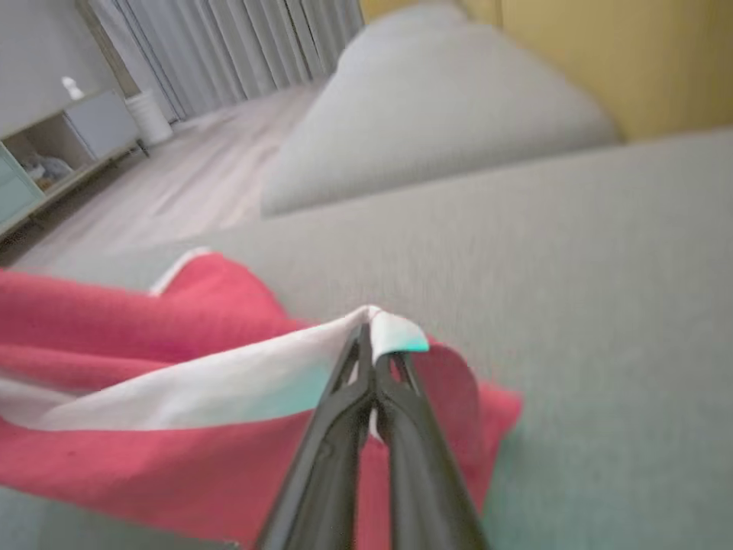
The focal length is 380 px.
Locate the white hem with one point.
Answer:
(384, 328)

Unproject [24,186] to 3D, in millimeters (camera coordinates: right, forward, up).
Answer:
(-1780, 1956, 461)

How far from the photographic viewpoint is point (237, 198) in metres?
1.65

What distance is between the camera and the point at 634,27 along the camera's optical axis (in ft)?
1.61

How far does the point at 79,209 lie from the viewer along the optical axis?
2.28 meters

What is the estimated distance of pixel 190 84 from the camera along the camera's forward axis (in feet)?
11.84

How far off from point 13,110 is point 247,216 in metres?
2.05

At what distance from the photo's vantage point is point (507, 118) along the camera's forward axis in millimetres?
551

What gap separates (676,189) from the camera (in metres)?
0.27

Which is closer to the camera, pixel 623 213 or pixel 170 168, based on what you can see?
pixel 623 213

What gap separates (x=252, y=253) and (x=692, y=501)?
348 mm

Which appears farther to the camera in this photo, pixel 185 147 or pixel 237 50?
pixel 237 50

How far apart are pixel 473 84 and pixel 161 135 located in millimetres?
3159

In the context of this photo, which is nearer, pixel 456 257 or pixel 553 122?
pixel 456 257

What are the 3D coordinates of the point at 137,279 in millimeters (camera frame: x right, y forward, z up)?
(-243, 399, -5)

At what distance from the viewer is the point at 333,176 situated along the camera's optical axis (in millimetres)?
589

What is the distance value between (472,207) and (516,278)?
0.10 metres

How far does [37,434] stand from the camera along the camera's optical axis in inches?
5.21
